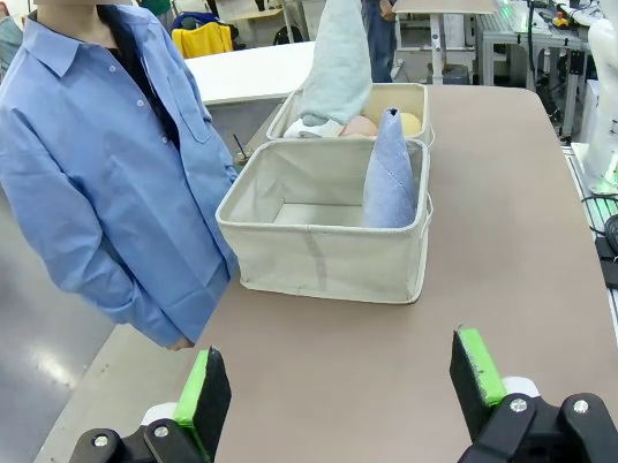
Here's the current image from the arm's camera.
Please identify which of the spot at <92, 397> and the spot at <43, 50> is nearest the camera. The spot at <43, 50> is closer to the camera.
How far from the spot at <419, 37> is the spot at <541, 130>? Close to 3.243 meters.
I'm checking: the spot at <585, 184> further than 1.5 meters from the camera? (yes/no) No
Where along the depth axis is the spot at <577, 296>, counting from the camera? The depth is 0.521 meters.
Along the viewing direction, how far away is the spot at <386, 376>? 0.496 meters, roughly.
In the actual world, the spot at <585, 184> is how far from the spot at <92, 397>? 1.906 meters or so.
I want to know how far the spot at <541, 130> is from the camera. Looks like 0.858 meters.
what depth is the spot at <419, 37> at That's 3.620 meters.
